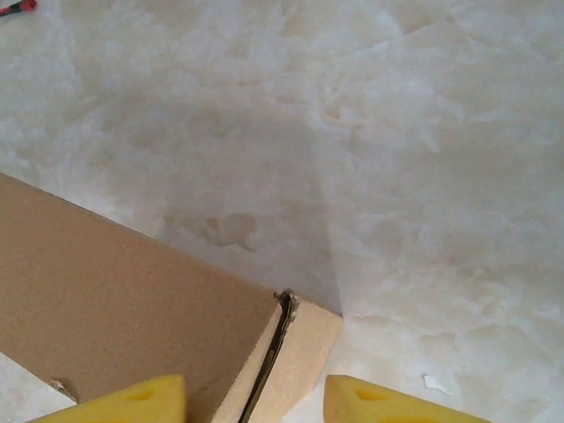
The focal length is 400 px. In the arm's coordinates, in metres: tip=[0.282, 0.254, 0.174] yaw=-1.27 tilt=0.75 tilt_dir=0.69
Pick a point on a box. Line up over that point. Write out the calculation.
Box: pixel (96, 306)
Spot straight below the gripper: (342, 359)
Offset right in the picture ≈ -0.054 m
Offset up in the picture ≈ 0.023 m
Picture right, in the arm's axes = (cos(yaw), sin(yaw)) = (cos(-1.27), sin(-1.27)) = (0.296, -0.955)
Picture up, in the arm's axes = (-sin(yaw), cos(yaw)) = (0.955, 0.296)
Move = offset right × picture right + offset up × picture up = -0.054 × (0.296, -0.955) + 0.023 × (0.955, 0.296) = (0.006, 0.058) m
Goal = tip + move = (0.282, 0.254) + (0.006, 0.058) = (0.288, 0.312) m
Length of the move = √(0.006² + 0.058²) = 0.058 m
Lined up before moving (within 0.02 m)? 0.058 ≥ 0.02, so no
